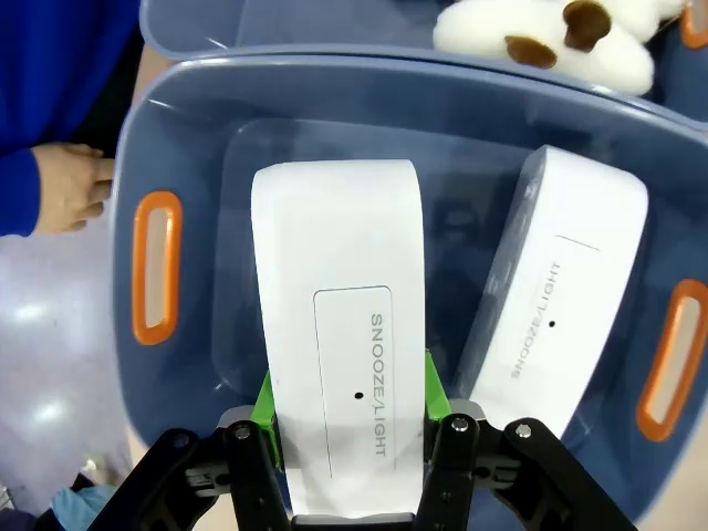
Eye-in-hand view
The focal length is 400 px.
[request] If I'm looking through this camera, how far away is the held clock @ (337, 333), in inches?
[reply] That's 4.3 in.
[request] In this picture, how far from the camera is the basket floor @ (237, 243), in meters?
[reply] Around 0.241 m.
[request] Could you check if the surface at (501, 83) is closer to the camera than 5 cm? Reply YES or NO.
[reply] NO
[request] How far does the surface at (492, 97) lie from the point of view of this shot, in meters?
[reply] 0.137 m, roughly.
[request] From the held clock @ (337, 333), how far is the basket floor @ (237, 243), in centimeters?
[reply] They're about 15.2 cm apart.
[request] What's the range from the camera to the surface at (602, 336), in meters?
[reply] It's about 0.138 m away.
